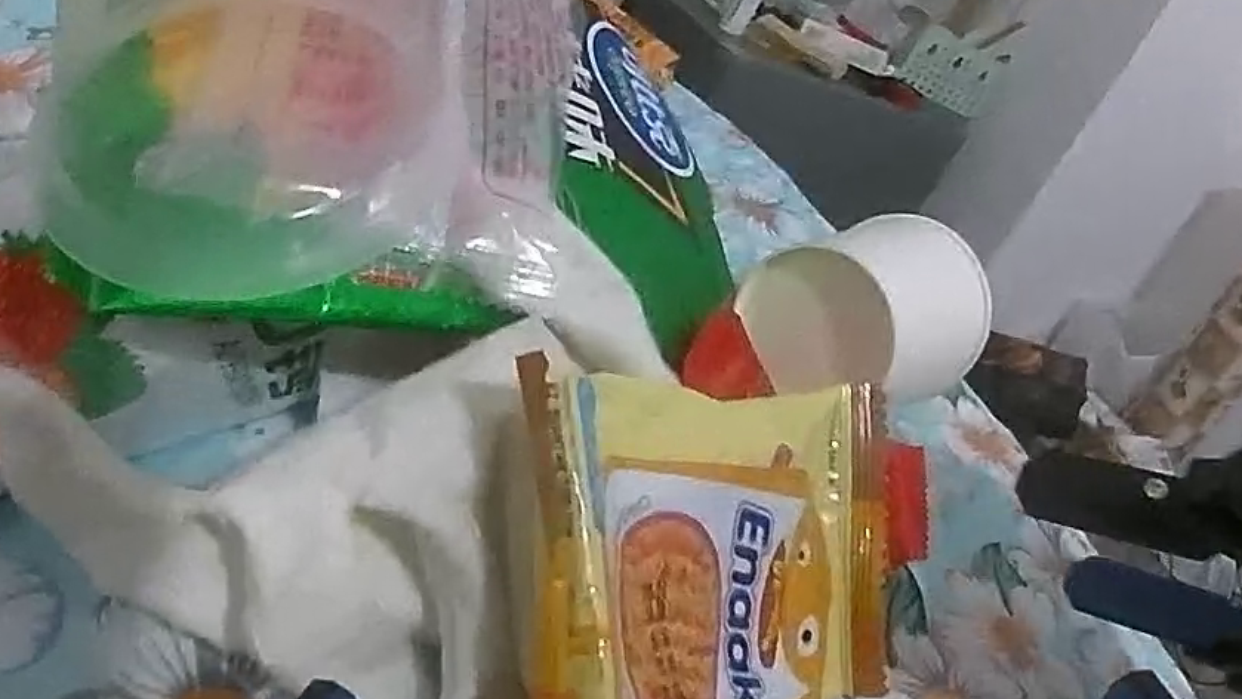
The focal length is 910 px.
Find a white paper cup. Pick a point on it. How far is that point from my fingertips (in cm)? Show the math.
Where the fingertips would meet: at (735, 677), depth ≈ 13.1 cm
White paper cup: at (890, 307), depth ≈ 26.0 cm
Forward = object depth - fingertip depth = 26.0 - 13.1 = 12.9 cm
Right of the fingertips ≈ 4.5 cm
Down from the fingertips ≈ -7.3 cm
Total distance = √(forward² + right² + down²) = √(12.9² + 4.5² + (-7.3)²) = 15.5 cm
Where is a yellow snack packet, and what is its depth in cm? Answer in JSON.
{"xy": [709, 588], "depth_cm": 18.1}
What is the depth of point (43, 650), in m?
0.13
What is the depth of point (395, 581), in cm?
14.8
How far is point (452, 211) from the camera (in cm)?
16.2
